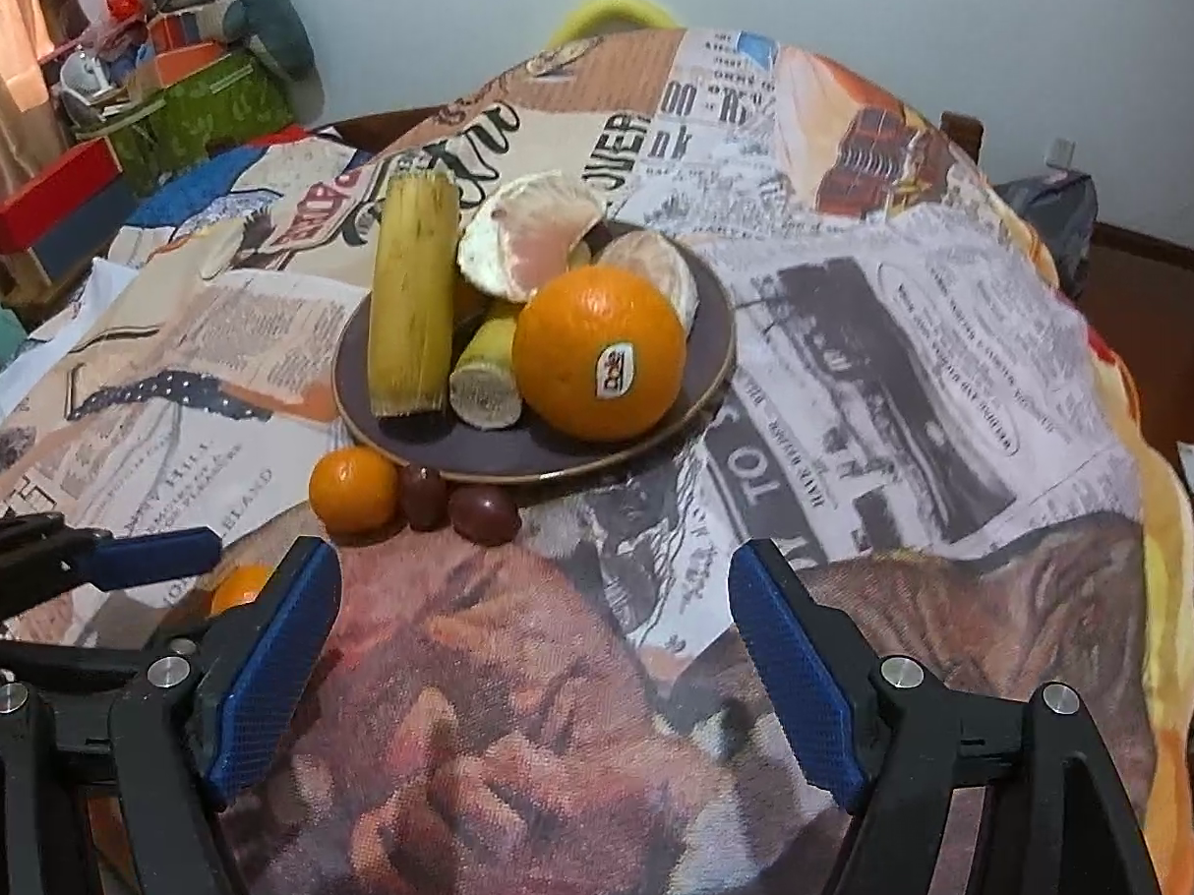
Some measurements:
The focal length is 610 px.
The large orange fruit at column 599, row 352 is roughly 63 mm across.
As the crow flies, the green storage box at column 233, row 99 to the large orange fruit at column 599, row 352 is 1652 mm.
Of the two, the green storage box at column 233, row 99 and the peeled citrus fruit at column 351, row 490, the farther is the green storage box.
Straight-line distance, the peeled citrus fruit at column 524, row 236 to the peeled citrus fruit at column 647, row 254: 64 mm.
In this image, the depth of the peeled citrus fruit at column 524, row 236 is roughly 275 mm.
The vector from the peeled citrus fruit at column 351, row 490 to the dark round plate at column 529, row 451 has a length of 72 mm.
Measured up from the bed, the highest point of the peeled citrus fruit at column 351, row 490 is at 20 mm.
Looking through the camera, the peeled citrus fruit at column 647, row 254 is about 294 mm away.
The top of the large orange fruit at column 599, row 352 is 64 mm above the bed.
